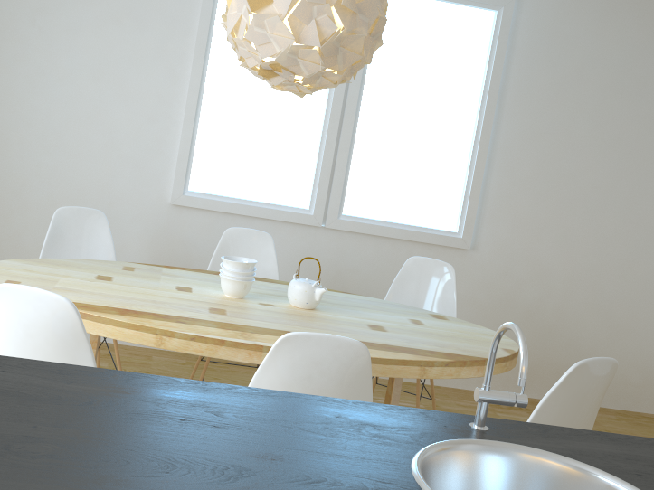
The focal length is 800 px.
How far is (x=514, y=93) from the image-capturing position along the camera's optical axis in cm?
503

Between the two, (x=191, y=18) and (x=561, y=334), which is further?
(x=561, y=334)

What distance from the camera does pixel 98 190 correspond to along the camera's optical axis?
15.4 feet

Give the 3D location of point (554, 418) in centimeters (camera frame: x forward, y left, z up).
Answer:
(257, -70, -53)

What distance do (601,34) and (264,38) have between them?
9.90 feet

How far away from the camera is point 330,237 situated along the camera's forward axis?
497 cm

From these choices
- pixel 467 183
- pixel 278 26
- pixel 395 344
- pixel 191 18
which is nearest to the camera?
pixel 278 26

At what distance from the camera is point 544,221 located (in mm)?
5189

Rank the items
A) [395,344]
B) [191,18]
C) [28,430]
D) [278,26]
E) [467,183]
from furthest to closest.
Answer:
[467,183] > [191,18] > [395,344] > [278,26] > [28,430]

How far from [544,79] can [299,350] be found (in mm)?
3420

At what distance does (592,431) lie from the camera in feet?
5.37

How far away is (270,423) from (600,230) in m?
4.34

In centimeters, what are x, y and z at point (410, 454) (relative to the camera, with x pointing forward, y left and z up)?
(133, -13, -34)

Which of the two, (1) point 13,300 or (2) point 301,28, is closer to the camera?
(1) point 13,300

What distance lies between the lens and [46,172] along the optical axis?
15.2 ft

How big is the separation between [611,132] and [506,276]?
44.6 inches

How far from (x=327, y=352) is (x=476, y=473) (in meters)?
0.85

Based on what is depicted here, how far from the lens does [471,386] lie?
5.28 meters

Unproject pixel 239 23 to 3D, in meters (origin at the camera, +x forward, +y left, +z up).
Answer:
(2.91, 0.33, 0.82)

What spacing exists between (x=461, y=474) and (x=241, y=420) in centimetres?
39

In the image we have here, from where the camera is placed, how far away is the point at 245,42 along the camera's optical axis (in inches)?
113

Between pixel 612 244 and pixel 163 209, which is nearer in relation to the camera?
pixel 163 209

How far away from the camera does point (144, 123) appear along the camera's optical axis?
4676 millimetres
